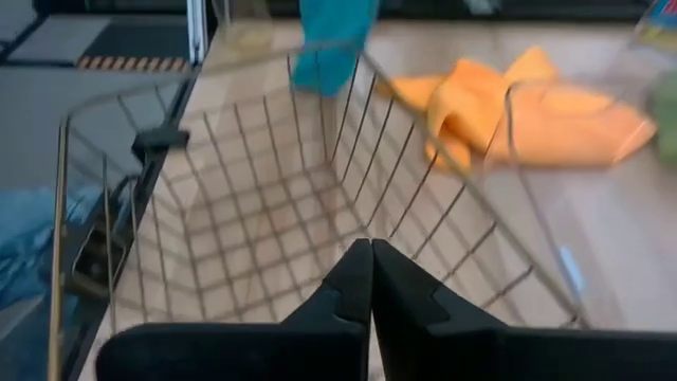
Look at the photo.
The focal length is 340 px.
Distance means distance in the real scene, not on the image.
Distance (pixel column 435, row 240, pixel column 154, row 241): 25.6 centimeters
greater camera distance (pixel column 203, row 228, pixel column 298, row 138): Pixel column 298, row 138
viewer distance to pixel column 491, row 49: 50.0 centimeters
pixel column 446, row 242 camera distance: 31.4 centimeters
